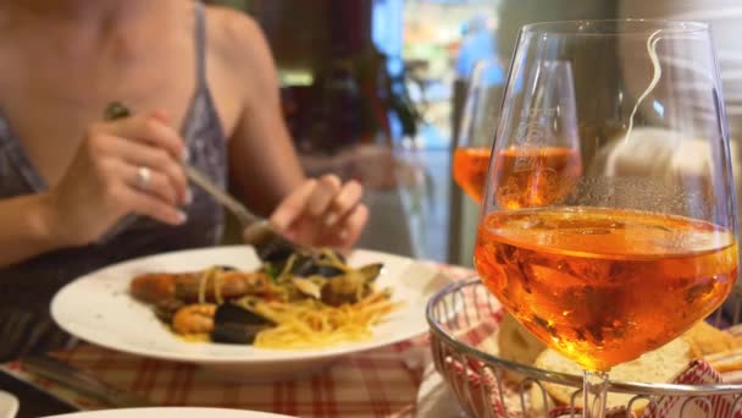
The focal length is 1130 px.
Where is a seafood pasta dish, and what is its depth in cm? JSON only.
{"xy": [271, 301], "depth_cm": 85.2}
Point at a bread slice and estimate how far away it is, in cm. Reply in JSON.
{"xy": [626, 372], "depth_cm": 64.7}
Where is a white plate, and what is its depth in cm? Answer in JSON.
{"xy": [150, 337], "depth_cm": 76.3}
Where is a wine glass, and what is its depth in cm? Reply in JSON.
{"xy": [477, 127], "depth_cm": 94.9}
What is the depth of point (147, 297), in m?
0.850
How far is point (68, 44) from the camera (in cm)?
120.3
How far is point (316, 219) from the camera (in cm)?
105.8
